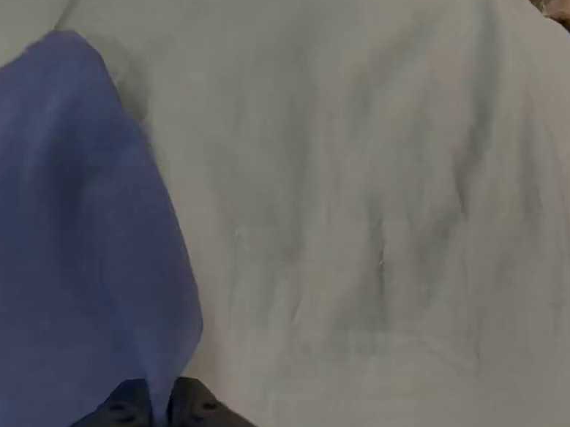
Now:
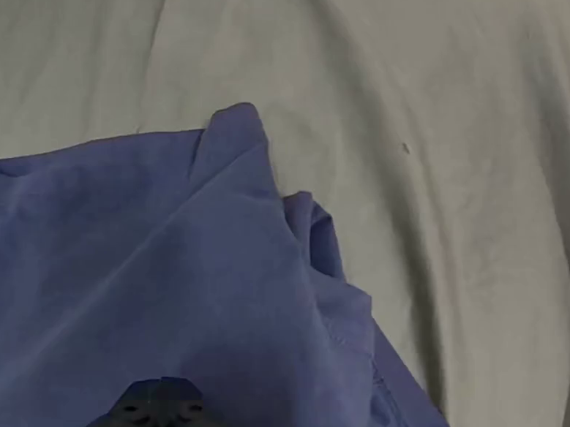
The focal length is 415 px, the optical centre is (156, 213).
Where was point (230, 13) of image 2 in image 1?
out of view
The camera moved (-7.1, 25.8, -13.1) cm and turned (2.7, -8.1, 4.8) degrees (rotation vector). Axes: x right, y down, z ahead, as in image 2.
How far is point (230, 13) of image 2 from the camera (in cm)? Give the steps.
Match in image 1: out of view, so can't triangulate
Depth ≈ 24.7 cm
